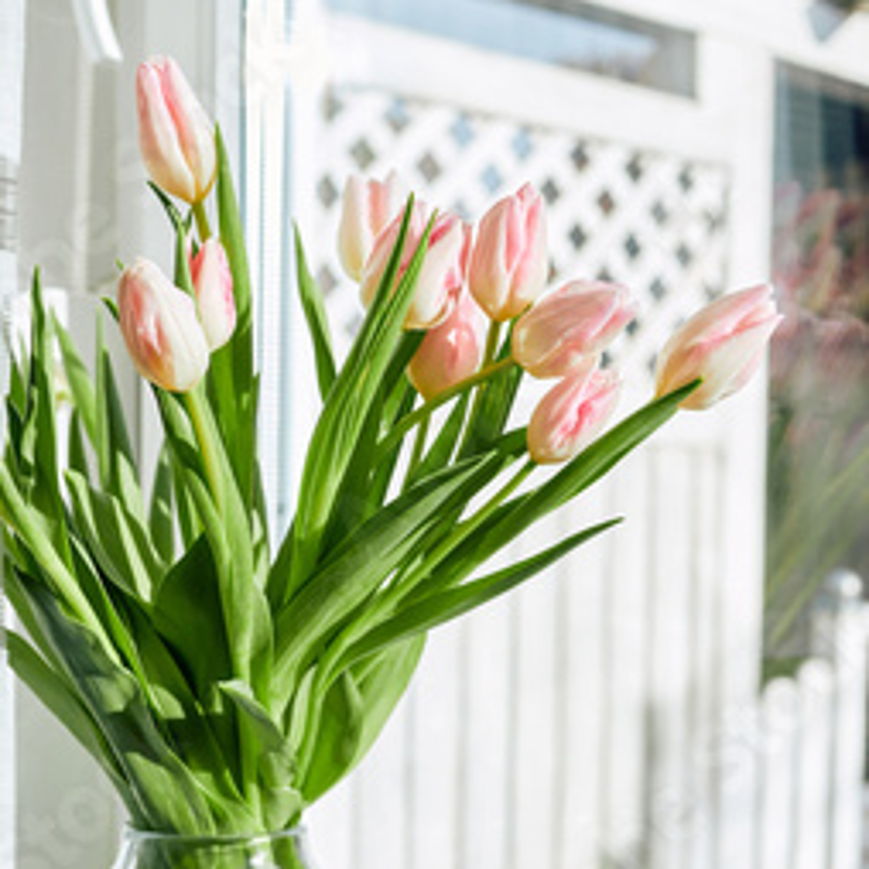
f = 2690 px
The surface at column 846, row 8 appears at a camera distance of 101.9 centimetres.
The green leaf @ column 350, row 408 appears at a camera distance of 103.2 centimetres.
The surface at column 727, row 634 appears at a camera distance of 115.0 centimetres.
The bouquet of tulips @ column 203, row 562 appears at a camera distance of 103.4 centimetres.
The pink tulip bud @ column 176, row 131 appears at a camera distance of 101.8 centimetres.
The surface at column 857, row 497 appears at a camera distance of 103.2 centimetres.
